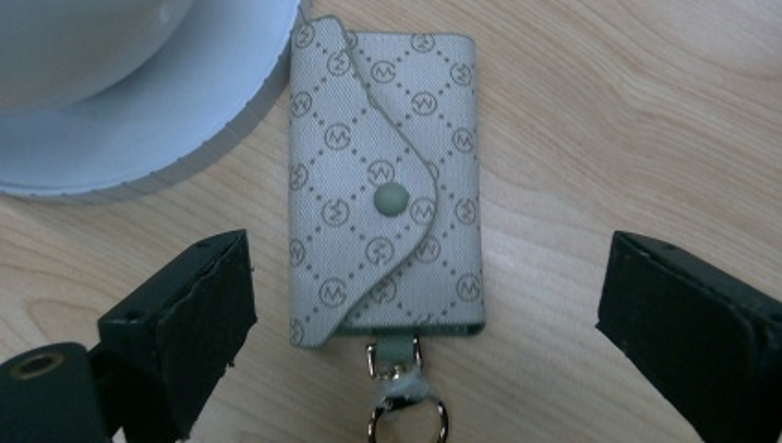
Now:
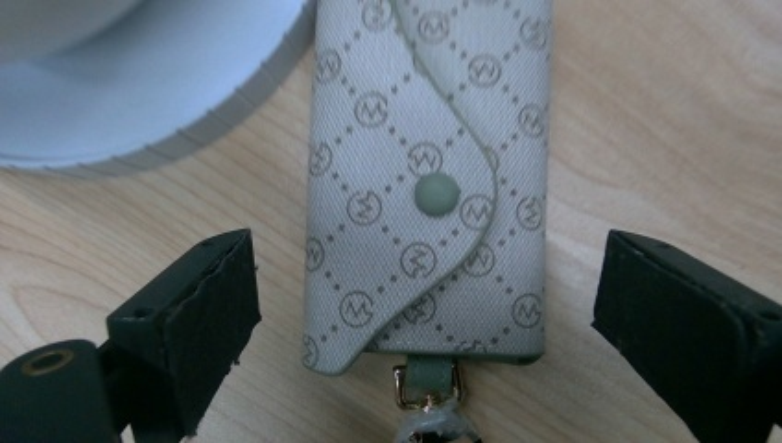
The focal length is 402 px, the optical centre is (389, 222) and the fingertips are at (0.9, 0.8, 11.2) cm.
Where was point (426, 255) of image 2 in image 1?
[386, 247]
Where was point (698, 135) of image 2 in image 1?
[594, 147]
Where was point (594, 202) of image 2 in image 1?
[520, 202]
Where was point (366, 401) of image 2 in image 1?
[343, 378]
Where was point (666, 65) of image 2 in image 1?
[567, 94]
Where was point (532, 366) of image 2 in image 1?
[479, 338]
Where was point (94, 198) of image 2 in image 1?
[102, 220]
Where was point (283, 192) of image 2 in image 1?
[266, 207]
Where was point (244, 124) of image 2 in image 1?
[231, 153]
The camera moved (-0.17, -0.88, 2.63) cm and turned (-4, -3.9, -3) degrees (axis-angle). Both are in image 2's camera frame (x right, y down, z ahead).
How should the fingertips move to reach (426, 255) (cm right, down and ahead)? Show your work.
Match in image 1: (386, 247)
Lens distortion: small
Corrected for the turn = (386, 247) rotated by (4, 3.9, 3) degrees = (413, 219)
Disparity in y = 219 - 255 = -36 px
Pixels from centre = 219 - 222 = -3 px
Depth = (focal length * move down - pixels from centre * move ahead) / disparity = (402 * (-0.88) - (-3) * 2.63) / (-36) = (-353.76 - (-7.89)) / (-36) = -345.87 / (-36) = 9.6 cm
Right of the camera = (x - centre x) * depth / focal length = (426 - 389) * 9.6 / 402 = 0.9 cm
Down from the camera = (y - centre y) * depth / focal length = (255 - 222) * 9.6 / 402 = 0.8 cm
From the fingertips = (right, down, depth) - fingertips = (0.9, 0.8, 9.6) - (0.9, 0.8, 11.2) = (0.0, 0.0, -1.6) cm
Would the fingertips close on that exact spot? yes
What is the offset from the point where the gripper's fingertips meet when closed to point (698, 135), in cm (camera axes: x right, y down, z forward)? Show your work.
Match in image 1: (594, 147)
Lens distortion: small
Corrected for the turn = (594, 147) rotated by (4, 3.9, 3) degrees = (638, 126)
Disparity in x = 638 - 698 = -60 px
Pixels from centre = 638 - 389 = 249 px
Depth = (focal length * move right - pixels from centre * move ahead) / disparity = (402 * (-0.17) - 249 * 2.63) / (-60) = (-68.34 - 654.87) / (-60) = -723.21 / (-60) = 12.1 cm
Right of the camera = (x - centre x) * depth / focal length = (698 - 389) * 12.1 / 402 = 9.3 cm
Down from the camera = (y - centre y) * depth / focal length = (135 - 222) * 12.1 / 402 = -2.6 cm
From the fingertips = (right, down, depth) - fingertips = (9.3, -2.6, 12.1) - (0.9, 0.8, 11.2) = (8.4, -3.4, 0.9) cm
Would the fingertips close on that exact spot? no
